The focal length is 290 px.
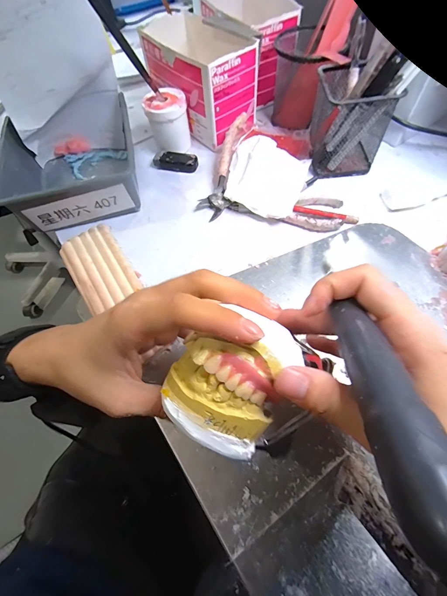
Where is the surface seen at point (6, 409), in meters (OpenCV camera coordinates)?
(-0.807, 0.416, 1.070)

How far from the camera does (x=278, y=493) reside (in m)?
0.220

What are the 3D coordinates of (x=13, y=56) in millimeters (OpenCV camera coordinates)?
(-241, -276, 330)

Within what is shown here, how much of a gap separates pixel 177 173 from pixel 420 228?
0.312 metres

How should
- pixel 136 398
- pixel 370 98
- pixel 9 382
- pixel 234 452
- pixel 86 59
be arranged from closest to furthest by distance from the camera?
pixel 234 452 → pixel 136 398 → pixel 9 382 → pixel 370 98 → pixel 86 59

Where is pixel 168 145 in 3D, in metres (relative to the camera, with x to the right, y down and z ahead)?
(-0.077, -0.211, 0.400)

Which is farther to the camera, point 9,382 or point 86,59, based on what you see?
point 86,59

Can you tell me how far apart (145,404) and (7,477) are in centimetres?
124.4

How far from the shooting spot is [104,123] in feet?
1.354

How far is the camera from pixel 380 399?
12.0 centimetres

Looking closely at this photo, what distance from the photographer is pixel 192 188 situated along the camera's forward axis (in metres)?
0.386

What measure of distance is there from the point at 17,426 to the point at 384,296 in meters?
1.353

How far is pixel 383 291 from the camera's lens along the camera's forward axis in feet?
0.489

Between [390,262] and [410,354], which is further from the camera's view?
[390,262]

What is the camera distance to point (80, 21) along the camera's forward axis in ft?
1.064

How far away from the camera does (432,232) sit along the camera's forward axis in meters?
0.326

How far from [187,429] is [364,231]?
29.3cm

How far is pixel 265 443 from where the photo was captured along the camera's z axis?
0.625 ft

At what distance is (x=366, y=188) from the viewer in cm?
36.5

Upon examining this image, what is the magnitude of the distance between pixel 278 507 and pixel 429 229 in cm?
32.4

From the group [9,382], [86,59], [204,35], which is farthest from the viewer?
[204,35]

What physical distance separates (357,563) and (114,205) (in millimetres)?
374

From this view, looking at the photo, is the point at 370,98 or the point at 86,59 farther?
the point at 86,59
